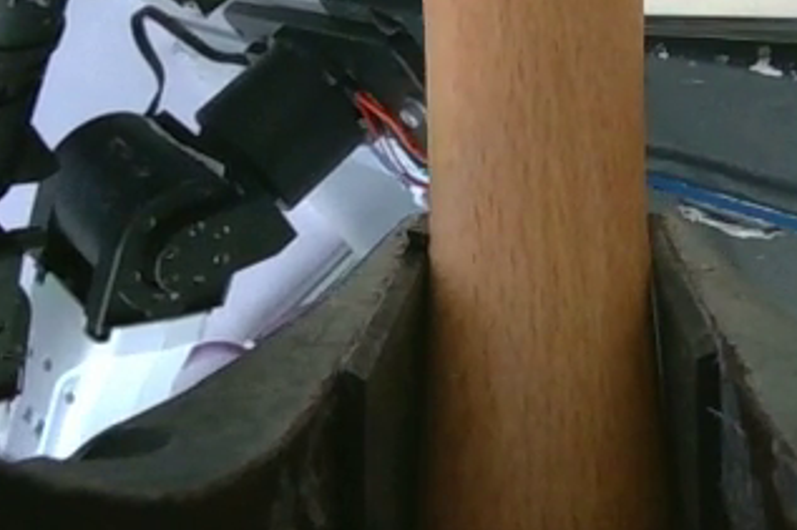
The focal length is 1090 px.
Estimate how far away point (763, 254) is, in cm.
33.3
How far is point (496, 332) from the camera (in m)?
0.116
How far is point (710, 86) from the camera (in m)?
0.292
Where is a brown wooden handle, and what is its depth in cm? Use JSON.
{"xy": [546, 481], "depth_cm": 11.0}
